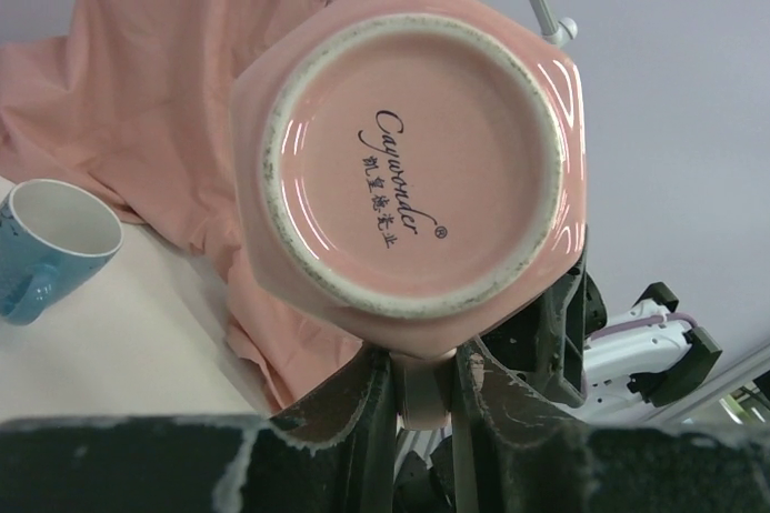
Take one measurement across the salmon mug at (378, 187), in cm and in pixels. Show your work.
Real size ≈ 6.7 cm
Edge pixels: (237, 187), (585, 187)
Size in the image = 585 - 237 = 348 px
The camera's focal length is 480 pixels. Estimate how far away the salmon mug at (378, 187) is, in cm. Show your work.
Distance = focal length · real size / size in the image = 480 · 6.7 / 348 = 9.2 cm
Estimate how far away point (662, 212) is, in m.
0.779
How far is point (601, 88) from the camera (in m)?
0.736
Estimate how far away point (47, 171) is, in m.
0.502
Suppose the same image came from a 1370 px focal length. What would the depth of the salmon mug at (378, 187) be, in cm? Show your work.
Distance = focal length · real size / size in the image = 1370 · 6.7 / 348 = 26.4 cm
